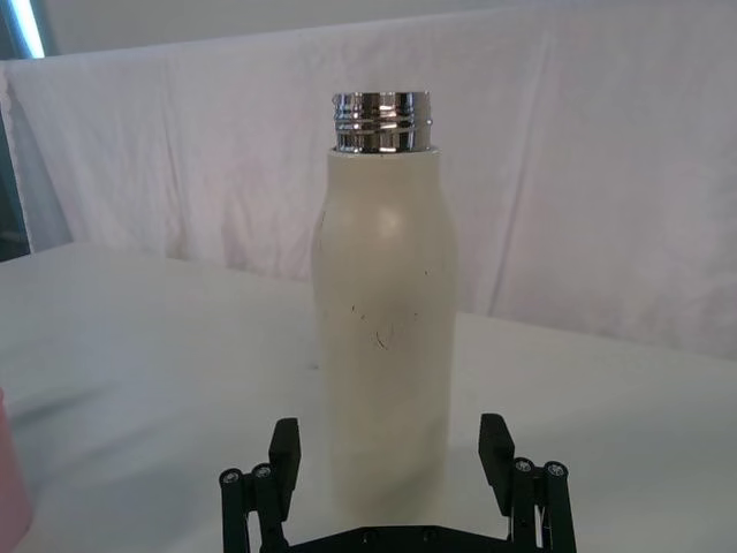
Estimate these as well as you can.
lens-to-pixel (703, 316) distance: 452 mm
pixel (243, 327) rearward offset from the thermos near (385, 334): 303 mm
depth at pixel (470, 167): 498 mm
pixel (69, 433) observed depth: 333 mm
